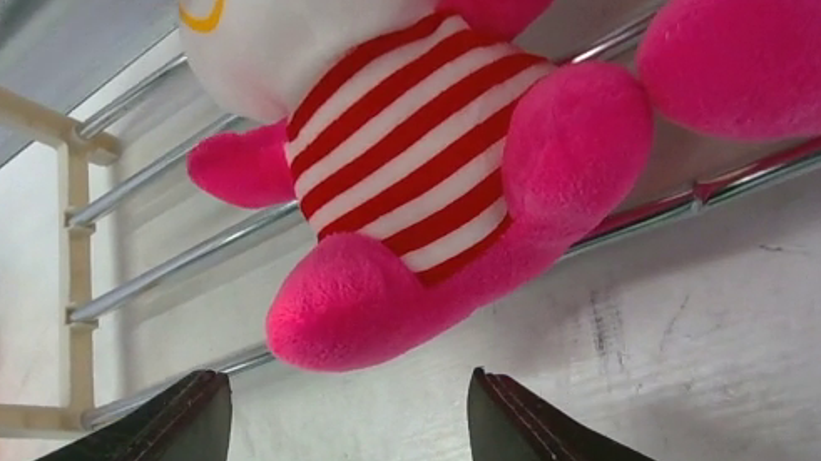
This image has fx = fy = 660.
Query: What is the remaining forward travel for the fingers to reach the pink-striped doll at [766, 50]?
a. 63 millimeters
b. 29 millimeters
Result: b
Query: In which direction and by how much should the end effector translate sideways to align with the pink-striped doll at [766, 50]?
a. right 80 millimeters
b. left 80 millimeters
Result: a
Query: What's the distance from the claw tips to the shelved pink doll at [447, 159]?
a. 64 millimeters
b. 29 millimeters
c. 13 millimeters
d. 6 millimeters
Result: a
